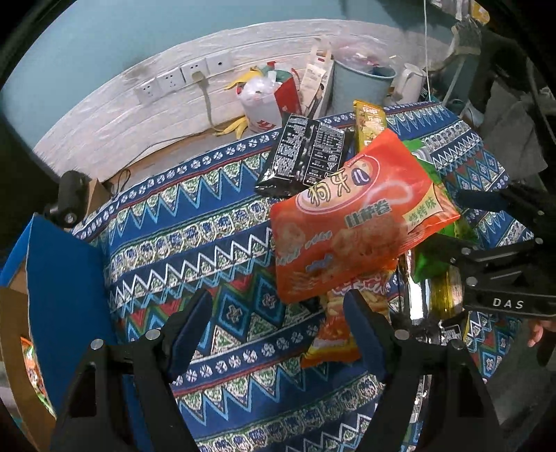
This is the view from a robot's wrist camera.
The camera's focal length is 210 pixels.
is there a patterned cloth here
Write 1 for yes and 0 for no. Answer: 1
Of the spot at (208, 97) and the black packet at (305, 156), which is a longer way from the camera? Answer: The more distant is the spot at (208, 97).
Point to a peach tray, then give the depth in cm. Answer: I can't see the peach tray here.
